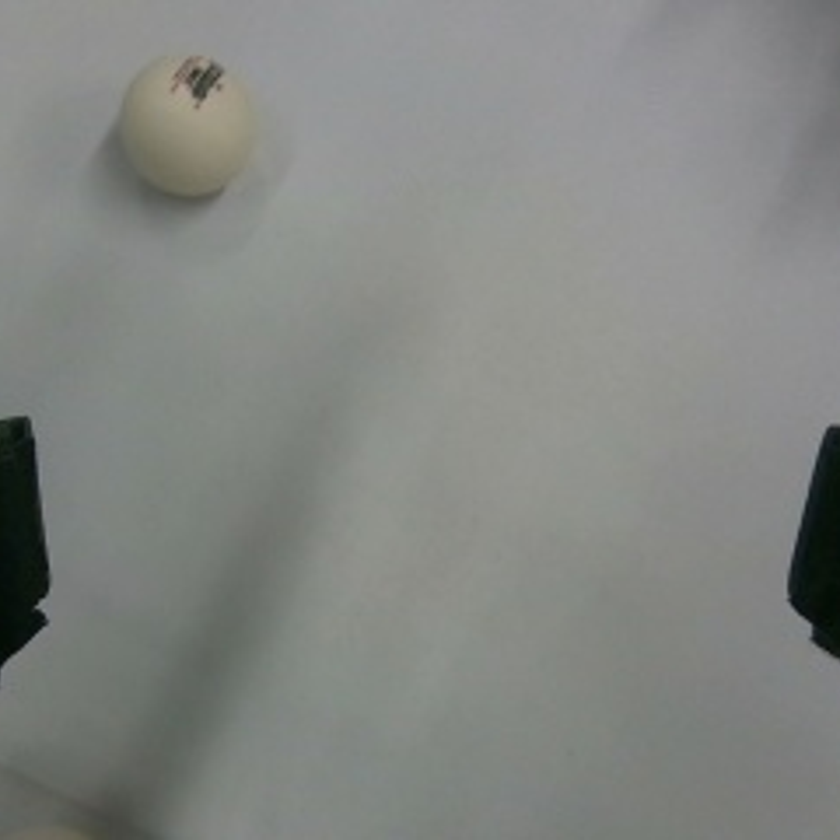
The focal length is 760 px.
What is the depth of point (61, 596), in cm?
22.2
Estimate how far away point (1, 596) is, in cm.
8.1
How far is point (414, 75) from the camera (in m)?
0.262
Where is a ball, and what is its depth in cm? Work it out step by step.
Location: (187, 120)
Opposite edges: (117, 127), (257, 127)
Size in pixels = 257 − 117 = 140 px
Real size ≈ 4.1 cm
Distance from the camera = focal length × real size / size in pixels = 760 × 4.1 / 140 = 22.3 cm
